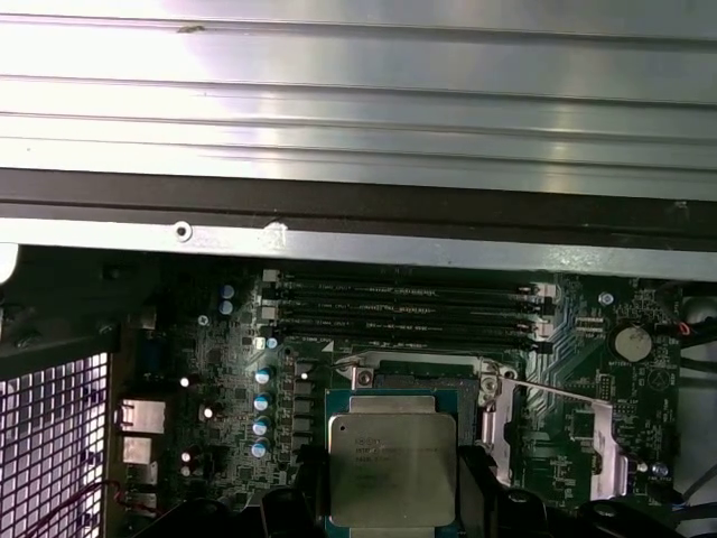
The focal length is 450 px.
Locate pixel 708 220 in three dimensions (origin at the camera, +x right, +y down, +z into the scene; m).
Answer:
(0.082, -0.013, 0.102)

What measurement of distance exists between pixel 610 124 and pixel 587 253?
22.0 cm

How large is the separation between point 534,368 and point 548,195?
0.17 m

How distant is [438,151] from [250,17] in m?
0.15

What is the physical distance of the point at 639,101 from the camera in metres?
0.27

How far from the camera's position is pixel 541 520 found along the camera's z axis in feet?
0.33

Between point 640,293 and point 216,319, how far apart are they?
0.24 m

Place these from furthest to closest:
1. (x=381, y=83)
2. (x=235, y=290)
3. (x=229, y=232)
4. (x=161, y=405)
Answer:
(x=381, y=83) → (x=235, y=290) → (x=161, y=405) → (x=229, y=232)

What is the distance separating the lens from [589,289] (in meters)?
0.25

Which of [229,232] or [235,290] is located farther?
[235,290]

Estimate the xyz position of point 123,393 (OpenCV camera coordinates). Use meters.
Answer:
(-0.124, 0.063, 0.235)

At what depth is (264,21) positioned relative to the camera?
11.08 inches

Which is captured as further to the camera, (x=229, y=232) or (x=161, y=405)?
(x=161, y=405)

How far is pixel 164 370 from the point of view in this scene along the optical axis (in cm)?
25.6

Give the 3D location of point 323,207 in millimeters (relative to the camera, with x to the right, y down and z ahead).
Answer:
(-8, -16, 105)

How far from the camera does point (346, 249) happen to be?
10.6cm

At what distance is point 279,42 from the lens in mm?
281

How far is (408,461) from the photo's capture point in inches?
5.85

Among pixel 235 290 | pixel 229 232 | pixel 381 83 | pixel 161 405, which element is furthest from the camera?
pixel 381 83

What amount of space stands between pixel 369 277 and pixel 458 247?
0.15 metres

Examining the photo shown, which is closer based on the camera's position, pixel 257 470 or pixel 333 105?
pixel 257 470

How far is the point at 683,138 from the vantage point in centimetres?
27.4

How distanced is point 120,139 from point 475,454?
28.3 centimetres
